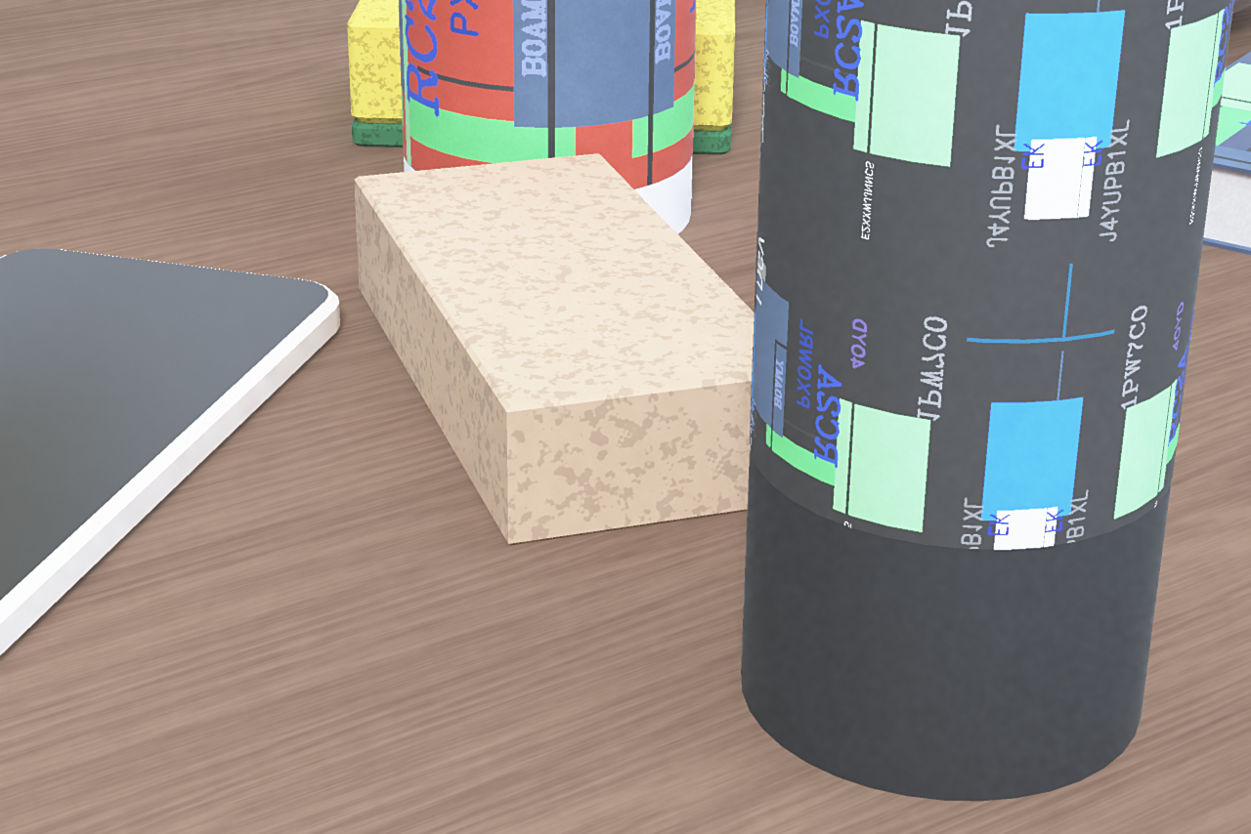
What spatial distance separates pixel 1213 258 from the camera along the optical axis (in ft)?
1.65

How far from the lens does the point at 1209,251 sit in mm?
508

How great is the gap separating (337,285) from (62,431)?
0.10 m

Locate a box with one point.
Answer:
[562, 343]

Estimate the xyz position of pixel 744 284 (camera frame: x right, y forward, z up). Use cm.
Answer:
(2.6, 48.7, 2.9)

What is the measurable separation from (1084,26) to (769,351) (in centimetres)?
6.5

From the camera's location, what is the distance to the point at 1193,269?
29.7 cm

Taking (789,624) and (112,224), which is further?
(112,224)

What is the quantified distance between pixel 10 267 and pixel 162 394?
7.5 cm

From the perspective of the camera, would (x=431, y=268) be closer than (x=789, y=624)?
No

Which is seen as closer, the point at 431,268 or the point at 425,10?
the point at 431,268

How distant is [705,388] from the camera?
0.38 m

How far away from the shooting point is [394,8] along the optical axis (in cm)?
56.1

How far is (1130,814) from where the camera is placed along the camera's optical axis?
31.2 cm

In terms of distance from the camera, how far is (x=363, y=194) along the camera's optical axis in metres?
0.46

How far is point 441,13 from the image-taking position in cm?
48.1

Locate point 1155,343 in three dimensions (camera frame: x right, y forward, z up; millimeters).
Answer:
(69, 293, 10)

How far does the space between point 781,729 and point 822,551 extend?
32mm
